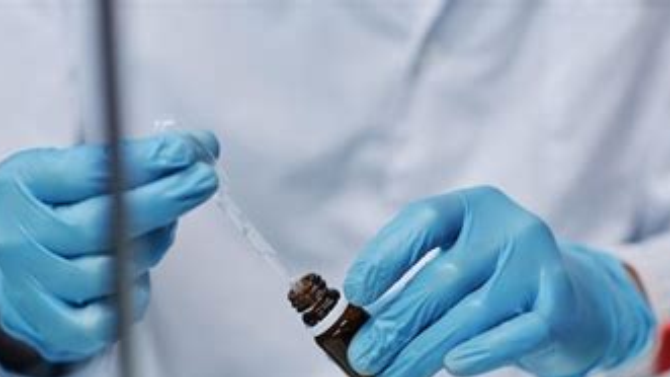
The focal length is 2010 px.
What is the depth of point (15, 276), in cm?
97.6
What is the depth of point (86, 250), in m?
0.942
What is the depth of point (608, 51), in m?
1.171
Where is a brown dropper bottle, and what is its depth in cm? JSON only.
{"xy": [332, 323], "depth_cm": 91.1}
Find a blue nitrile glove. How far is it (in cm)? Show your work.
Position in the image: (490, 296)
Edges: (345, 284), (648, 309)
Size in the image = √((648 − 345)² + (309 − 284)²) = 304 px
Real size ≈ 14.3 cm
Depth = focal length × real size ÷ size in the image = 2010 × 14.3 ÷ 304 = 94.5 cm
